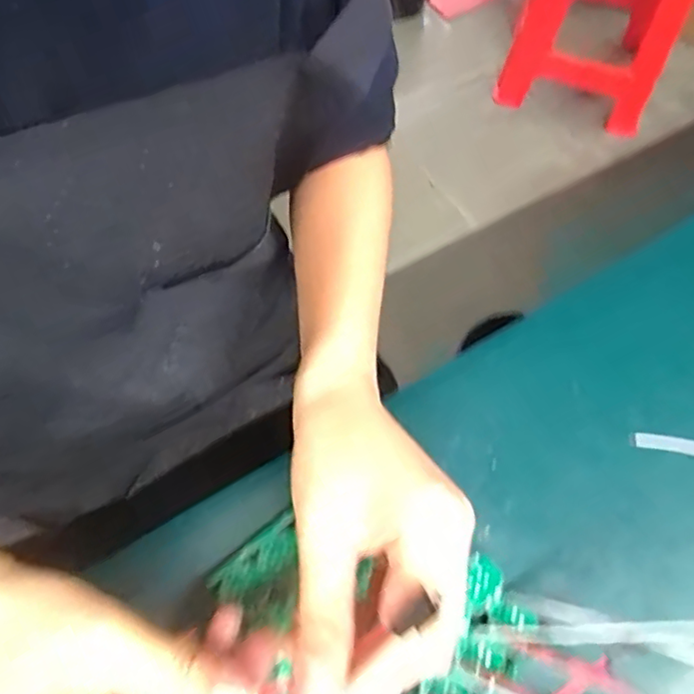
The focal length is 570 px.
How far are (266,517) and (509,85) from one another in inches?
55.84

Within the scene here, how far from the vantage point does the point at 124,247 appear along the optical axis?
240mm

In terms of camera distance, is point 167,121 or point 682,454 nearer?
point 167,121

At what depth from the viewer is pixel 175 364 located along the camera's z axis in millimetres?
337

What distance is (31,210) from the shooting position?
20.1cm

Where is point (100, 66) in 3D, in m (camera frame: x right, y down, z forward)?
(-0.084, -0.095, 0.187)

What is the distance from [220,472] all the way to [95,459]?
303mm

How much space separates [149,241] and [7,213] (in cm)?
6.0

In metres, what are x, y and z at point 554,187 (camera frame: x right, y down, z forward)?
(0.534, -0.413, 1.457)

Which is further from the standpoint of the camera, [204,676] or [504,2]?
[504,2]

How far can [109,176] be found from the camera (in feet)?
0.695

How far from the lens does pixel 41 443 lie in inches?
12.16

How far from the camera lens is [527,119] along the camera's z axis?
1453 mm

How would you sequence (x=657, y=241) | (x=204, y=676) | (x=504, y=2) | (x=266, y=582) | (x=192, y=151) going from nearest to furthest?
1. (x=204, y=676)
2. (x=192, y=151)
3. (x=266, y=582)
4. (x=657, y=241)
5. (x=504, y=2)

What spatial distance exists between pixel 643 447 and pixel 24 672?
11.86 inches

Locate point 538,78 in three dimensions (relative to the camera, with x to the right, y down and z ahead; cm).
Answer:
(46.3, -65.1, 135.1)

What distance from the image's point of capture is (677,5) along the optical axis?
3.765 feet

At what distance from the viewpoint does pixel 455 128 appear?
169.5cm

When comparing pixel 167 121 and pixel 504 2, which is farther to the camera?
pixel 504 2

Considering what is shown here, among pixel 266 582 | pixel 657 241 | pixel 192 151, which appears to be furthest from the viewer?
pixel 657 241

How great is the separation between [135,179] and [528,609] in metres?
0.255

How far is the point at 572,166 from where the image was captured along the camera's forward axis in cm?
142.0
